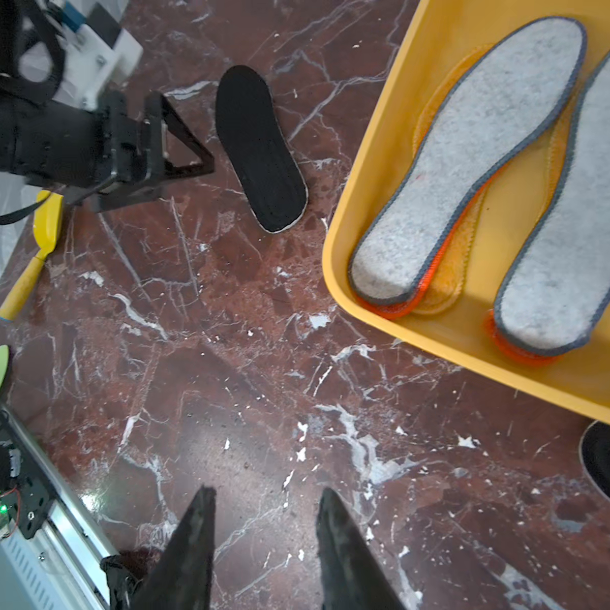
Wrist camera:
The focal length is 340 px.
To slide the yellow-orange insole at (451, 270) toward the centre of the photo, which side of it should you push on, right or left?
=> right
Would shifting the gripper slightly leftward, as seen by the camera, bring it nearer to the yellow-orange insole at (451, 270)?
=> no
